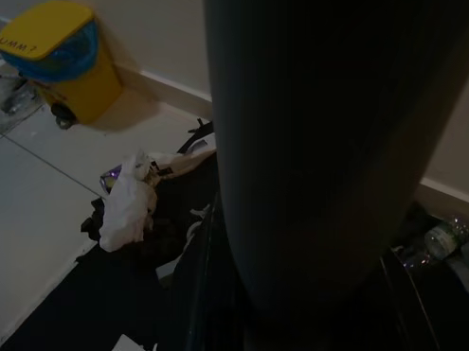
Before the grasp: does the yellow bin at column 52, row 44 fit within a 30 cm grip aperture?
yes
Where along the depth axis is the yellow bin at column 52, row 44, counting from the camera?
Somewhere near 74.2 cm.
